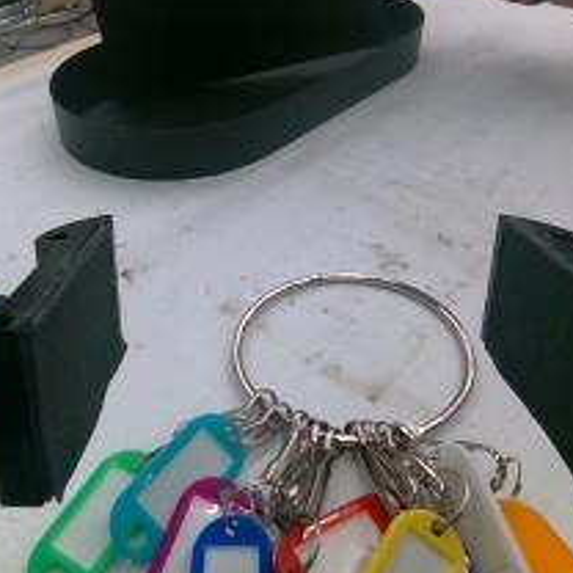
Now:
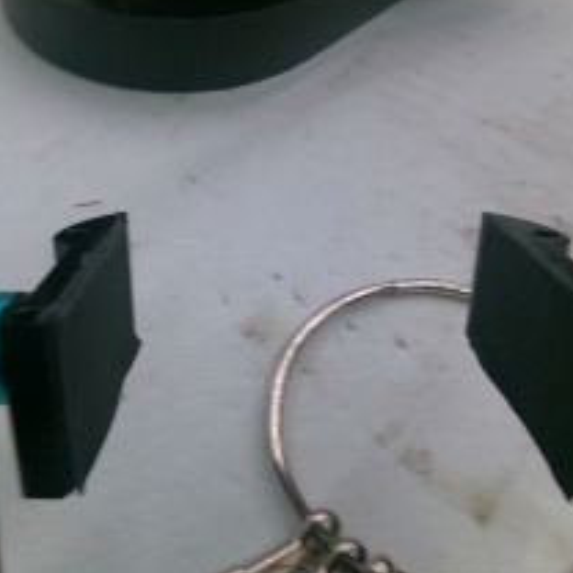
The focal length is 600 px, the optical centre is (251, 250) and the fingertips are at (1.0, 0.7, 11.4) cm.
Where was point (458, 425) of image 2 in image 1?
[360, 351]
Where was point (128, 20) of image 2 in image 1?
[146, 133]
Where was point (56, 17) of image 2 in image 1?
[98, 137]
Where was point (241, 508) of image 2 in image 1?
[214, 399]
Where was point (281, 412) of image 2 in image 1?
[242, 349]
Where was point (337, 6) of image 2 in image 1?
[288, 117]
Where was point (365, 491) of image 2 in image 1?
[296, 387]
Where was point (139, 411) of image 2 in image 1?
[149, 353]
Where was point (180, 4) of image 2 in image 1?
[183, 118]
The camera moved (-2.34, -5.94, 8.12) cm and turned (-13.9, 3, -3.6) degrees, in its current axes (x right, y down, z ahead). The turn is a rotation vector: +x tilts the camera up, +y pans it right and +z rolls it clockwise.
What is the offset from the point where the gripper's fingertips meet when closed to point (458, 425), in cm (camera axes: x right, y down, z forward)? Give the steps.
Match in image 1: (360, 351)
Lens distortion: small
Without the rotation = (360, 351) rotated by (13.9, -3, 3.6) degrees = (325, 210)
Parallax in y = 210 - 425 = -215 px
Pixels from centre = 210 - 250 = -40 px
Depth = (focal length · move down - pixels from centre · move ahead) / parallax = (600 · (-5.94) - (-40) · 8.12) / (-215) = (-3564 - (-324.8)) / (-215) = -3239.2 / (-215) = 15.1 cm
Right of the camera = (x - centre x) · depth / focal length = (458 - 251) · 15.1 / 600 = 5.2 cm
Down from the camera = (y - centre y) · depth / focal length = (425 - 250) · 15.1 / 600 = 4.4 cm
From the fingertips = (right, down, depth) - fingertips = (5.2, 4.4, 15.1) - (1.0, 0.7, 11.4) = (4.2, 3.7, 3.7) cm
Would the fingertips close on that exact spot? no
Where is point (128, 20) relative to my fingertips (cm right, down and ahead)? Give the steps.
Match in image 1: (146, 133)
Lens distortion: small
Without the rotation = (146, 133) rotated by (13.9, -3, 3.6) degrees = (116, -39)
Parallax in y = -39 - 20 = -59 px
Pixels from centre = -39 - 250 = -289 px
Depth = (focal length · move down - pixels from centre · move ahead) / parallax = (600 · (-5.94) - (-289) · 8.12) / (-59) = (-3564 - (-2346.68)) / (-59) = -1217.32 / (-59) = 20.6 cm
Right of the camera = (x - centre x) · depth / focal length = (128 - 251) · 20.6 / 600 = -4.2 cm
Down from the camera = (y - centre y) · depth / focal length = (20 - 250) · 20.6 / 600 = -7.9 cm
From the fingertips = (right, down, depth) - fingertips = (-4.2, -7.9, 20.6) - (1.0, 0.7, 11.4) = (-5.2, -8.6, 9.2) cm
Would the fingertips close on that exact spot? no
